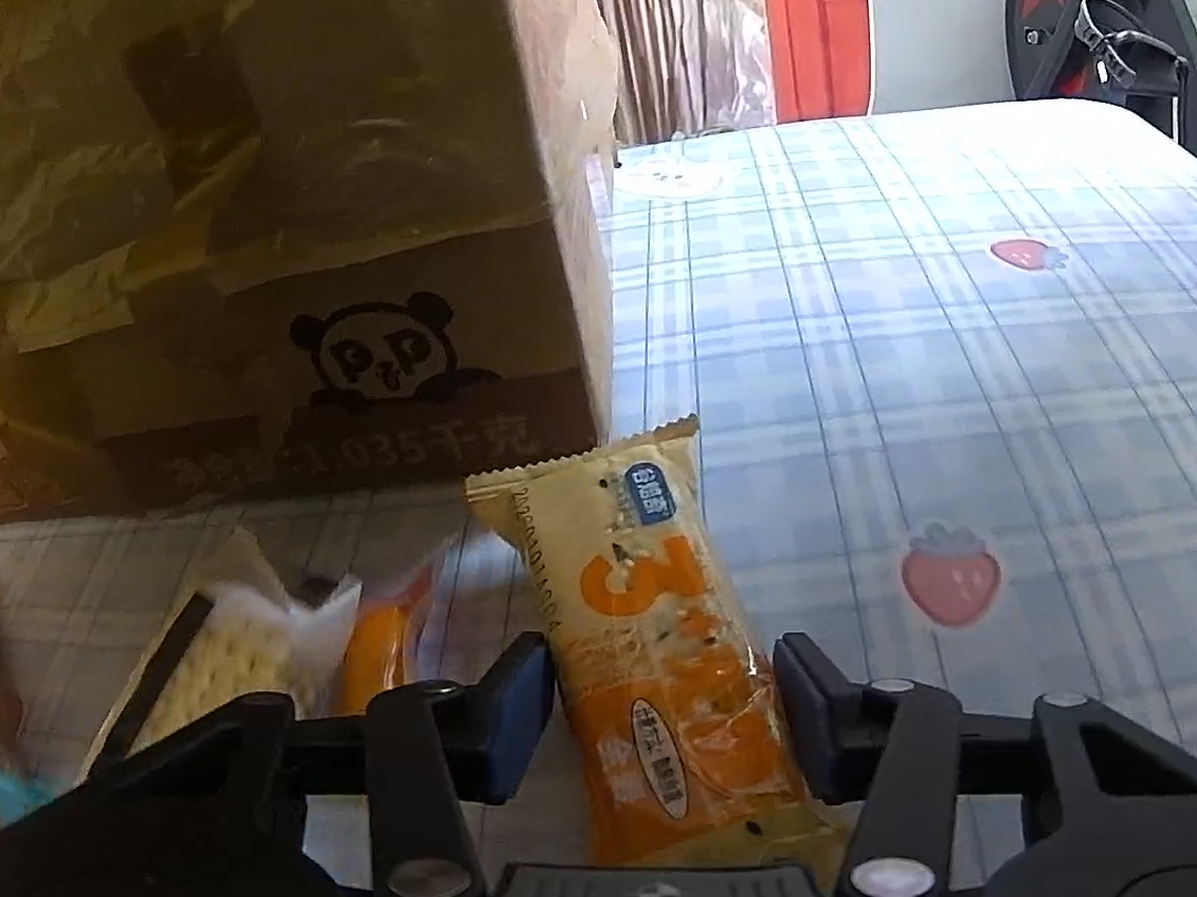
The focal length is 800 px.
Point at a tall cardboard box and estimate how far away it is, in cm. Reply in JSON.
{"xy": [216, 167], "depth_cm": 15.9}
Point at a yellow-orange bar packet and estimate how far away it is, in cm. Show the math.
Pixel: (668, 692)
Endpoints: (566, 708), (753, 642)
Size in pixels = √((753 − 566)² + (708 − 642)²) = 198 px
Physical size ≈ 3.4 cm
Depth = focal length × physical size / size in pixels = 800 × 3.4 / 198 = 13.7 cm
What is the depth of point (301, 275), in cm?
18.3
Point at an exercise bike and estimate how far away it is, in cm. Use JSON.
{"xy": [1098, 15], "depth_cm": 71.5}
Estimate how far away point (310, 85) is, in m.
0.149
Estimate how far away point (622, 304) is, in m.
0.295
